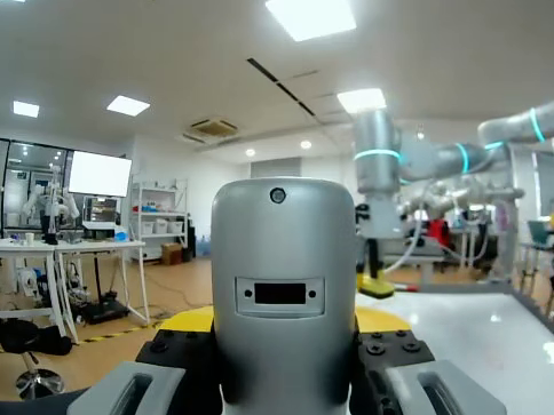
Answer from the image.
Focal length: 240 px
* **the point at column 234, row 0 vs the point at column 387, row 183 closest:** The point at column 387, row 183.
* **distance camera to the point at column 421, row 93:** 8.5 feet.
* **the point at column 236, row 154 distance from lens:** 18.3 feet.
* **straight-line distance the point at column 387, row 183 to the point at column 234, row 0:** 6.5 feet.
